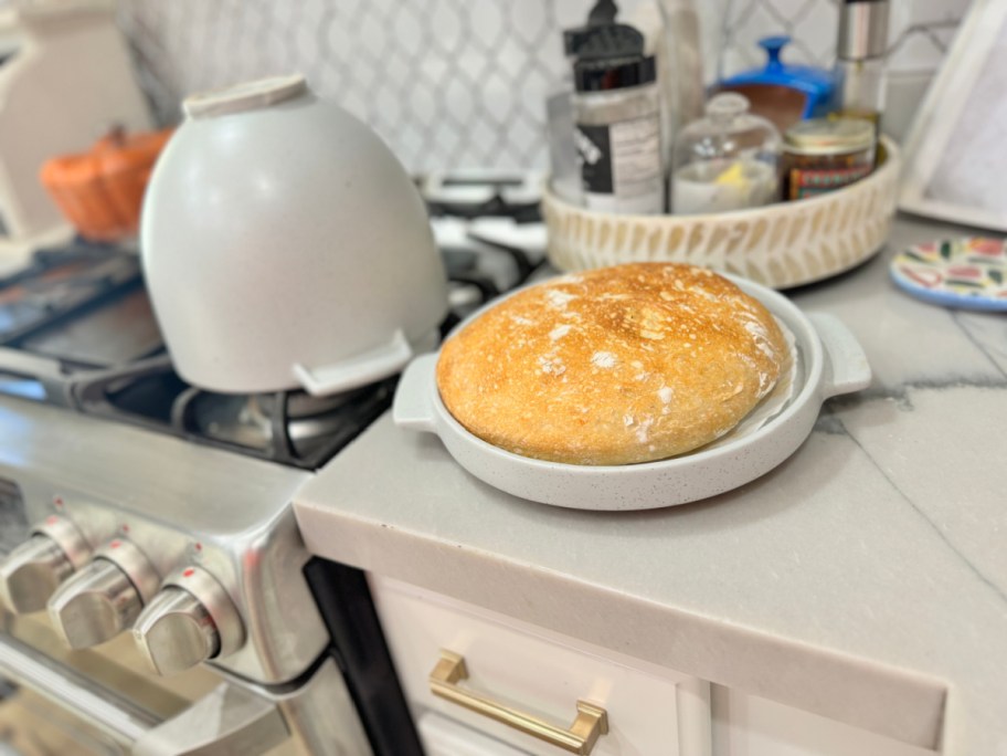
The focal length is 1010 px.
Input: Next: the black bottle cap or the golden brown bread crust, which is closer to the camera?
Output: The golden brown bread crust
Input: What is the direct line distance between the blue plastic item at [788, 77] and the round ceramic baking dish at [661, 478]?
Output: Approx. 0.51 meters
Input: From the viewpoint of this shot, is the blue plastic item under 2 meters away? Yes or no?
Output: Yes
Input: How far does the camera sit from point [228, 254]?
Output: Approx. 0.80 meters
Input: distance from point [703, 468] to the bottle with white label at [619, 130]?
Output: Approx. 0.35 meters
